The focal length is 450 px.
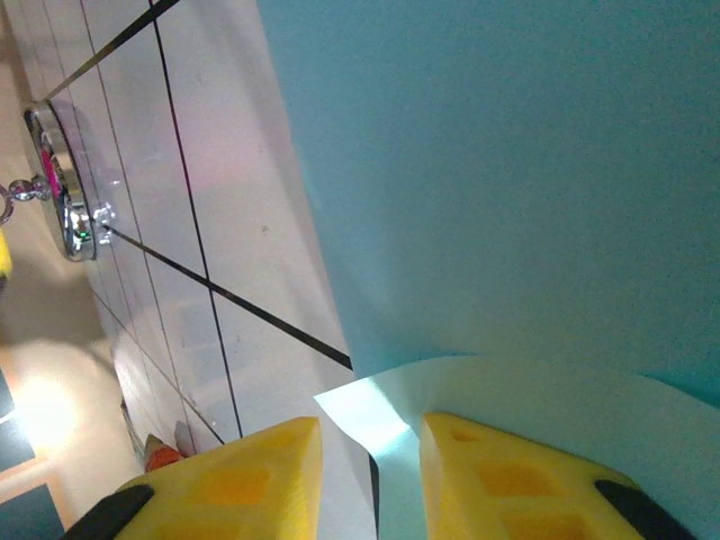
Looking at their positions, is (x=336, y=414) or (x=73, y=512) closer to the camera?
(x=336, y=414)

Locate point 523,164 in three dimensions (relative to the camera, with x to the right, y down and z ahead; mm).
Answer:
(24, -16, 64)

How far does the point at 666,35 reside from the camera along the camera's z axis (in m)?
0.05

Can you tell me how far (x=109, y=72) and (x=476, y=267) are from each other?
220mm

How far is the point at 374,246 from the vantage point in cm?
9.5

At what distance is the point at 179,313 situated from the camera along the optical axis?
0.24 meters

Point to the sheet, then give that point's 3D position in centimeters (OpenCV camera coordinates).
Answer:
(506, 169), at (2.2, -1.6, 6.6)

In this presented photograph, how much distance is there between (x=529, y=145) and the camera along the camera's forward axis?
62mm

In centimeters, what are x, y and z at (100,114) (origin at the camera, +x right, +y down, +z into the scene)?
(-14.8, -9.2, 25.1)

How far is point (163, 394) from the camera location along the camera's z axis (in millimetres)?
340

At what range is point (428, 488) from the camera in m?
0.09

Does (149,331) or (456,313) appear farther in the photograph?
(149,331)

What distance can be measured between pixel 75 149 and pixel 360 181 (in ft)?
1.12

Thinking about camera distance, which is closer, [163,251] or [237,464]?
[237,464]

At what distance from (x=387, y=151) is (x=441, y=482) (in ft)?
0.19

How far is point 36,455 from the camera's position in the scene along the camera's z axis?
57.9cm

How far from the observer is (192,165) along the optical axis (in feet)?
0.53

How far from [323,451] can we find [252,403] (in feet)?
0.17
